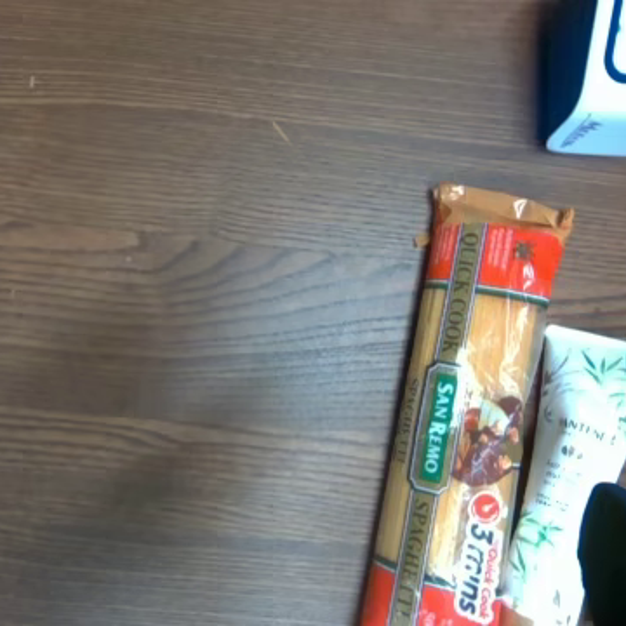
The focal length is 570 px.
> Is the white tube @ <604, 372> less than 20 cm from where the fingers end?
no
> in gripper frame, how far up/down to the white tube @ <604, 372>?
down 12.0 cm
